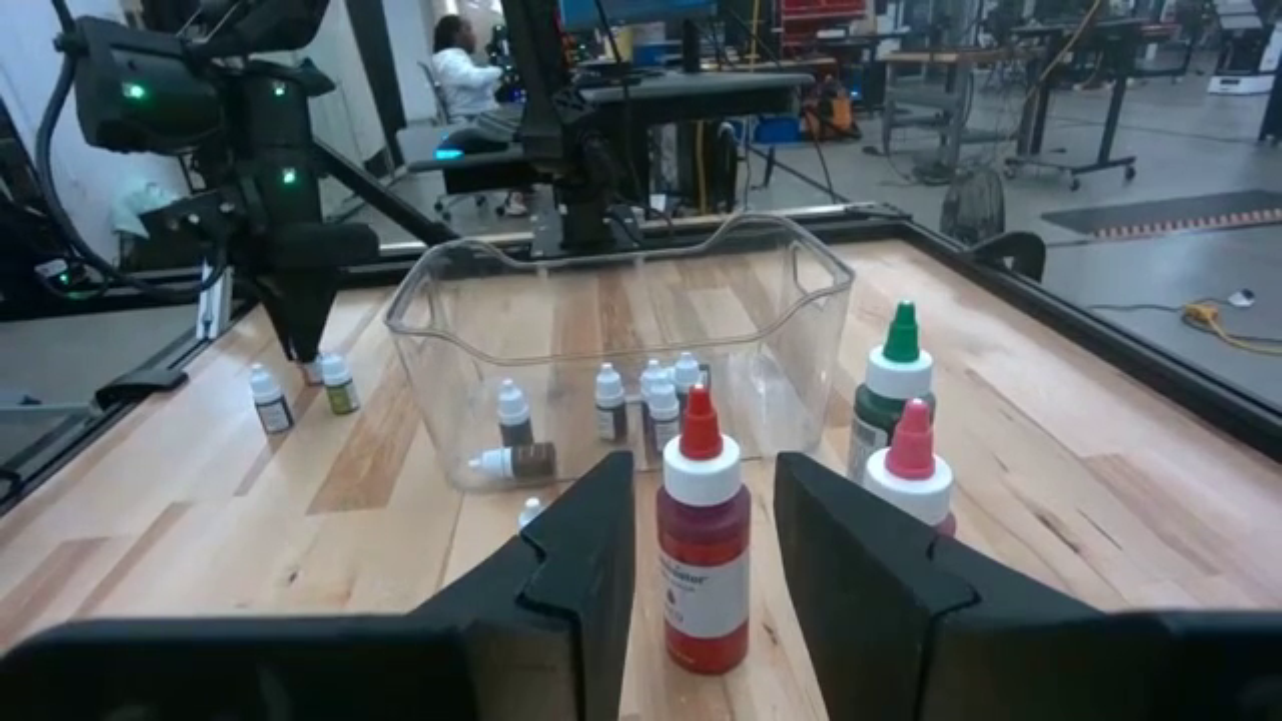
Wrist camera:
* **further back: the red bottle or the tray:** The tray.
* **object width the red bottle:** 33 mm.
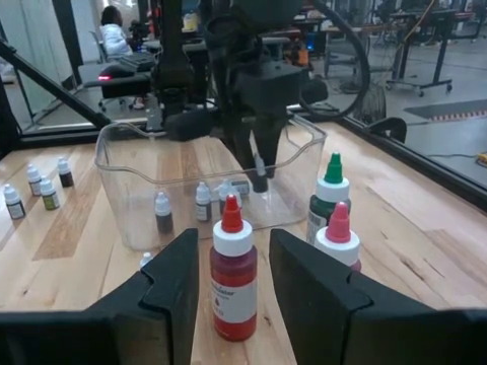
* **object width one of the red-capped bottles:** 33 mm.
